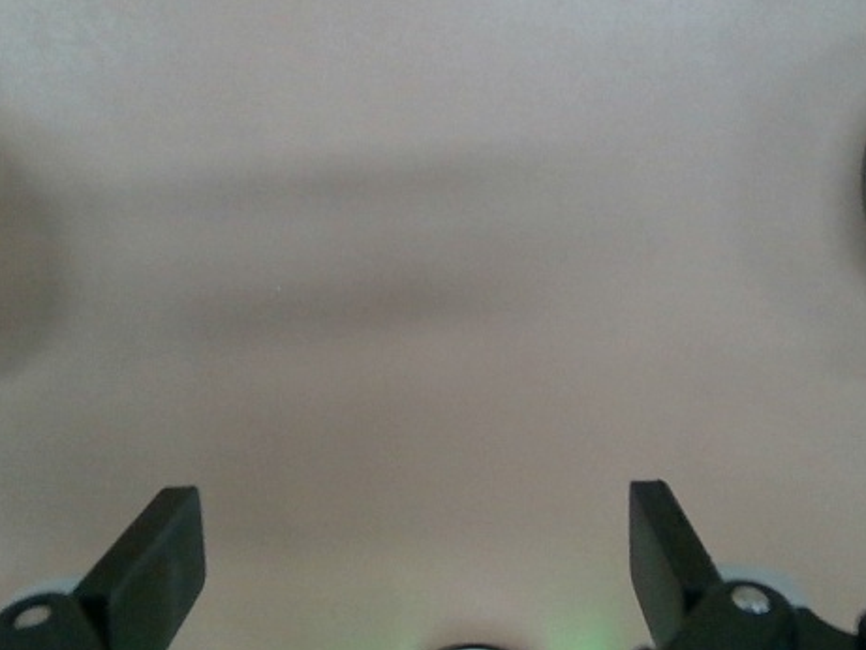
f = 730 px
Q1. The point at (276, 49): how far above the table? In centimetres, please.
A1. Roughly 0.0 centimeters.

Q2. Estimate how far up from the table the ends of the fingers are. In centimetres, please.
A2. Roughly 41.9 centimeters.

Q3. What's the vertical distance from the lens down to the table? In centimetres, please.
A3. Roughly 56.4 centimeters.

